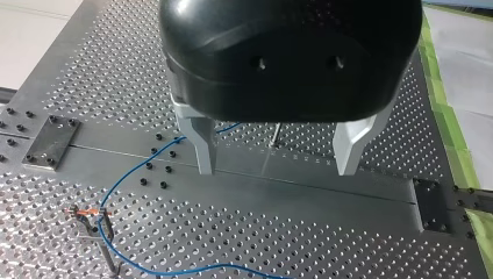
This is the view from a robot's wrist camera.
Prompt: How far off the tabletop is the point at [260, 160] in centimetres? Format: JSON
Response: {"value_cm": 0.0}

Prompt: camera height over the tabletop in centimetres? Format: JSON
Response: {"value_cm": 48.0}

